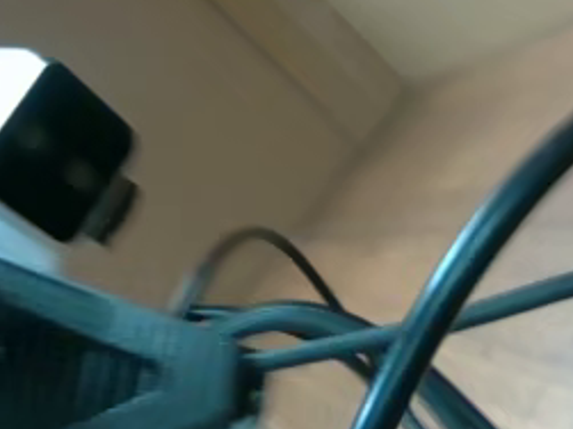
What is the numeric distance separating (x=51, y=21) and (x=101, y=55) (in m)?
0.070

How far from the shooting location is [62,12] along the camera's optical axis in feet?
3.018

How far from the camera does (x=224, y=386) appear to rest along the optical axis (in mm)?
134

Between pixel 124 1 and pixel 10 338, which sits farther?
pixel 124 1

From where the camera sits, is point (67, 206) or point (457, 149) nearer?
point (67, 206)

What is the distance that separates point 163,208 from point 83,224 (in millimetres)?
736

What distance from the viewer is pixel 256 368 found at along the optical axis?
139 millimetres

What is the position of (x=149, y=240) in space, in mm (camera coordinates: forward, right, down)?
(943, -171, 33)

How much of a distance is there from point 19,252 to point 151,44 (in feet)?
2.546

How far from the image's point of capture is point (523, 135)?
0.611 metres

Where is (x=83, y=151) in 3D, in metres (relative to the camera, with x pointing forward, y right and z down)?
(0.213, -0.057, -0.018)

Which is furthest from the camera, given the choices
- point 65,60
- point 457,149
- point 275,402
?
point 65,60

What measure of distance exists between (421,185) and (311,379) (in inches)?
8.86

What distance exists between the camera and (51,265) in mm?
213

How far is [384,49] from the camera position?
3.212 ft

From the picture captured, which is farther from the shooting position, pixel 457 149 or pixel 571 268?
pixel 457 149

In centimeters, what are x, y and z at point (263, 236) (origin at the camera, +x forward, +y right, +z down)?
(97.4, -2.9, 2.9)

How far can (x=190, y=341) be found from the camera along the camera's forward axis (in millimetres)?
141

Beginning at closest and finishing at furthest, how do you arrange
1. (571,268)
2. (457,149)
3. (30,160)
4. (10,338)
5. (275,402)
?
1. (10,338)
2. (30,160)
3. (571,268)
4. (275,402)
5. (457,149)

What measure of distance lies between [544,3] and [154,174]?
0.503 metres

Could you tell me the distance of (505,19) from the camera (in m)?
0.760

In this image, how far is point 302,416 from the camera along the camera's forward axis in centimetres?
58.8

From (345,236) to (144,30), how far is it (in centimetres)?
37.9
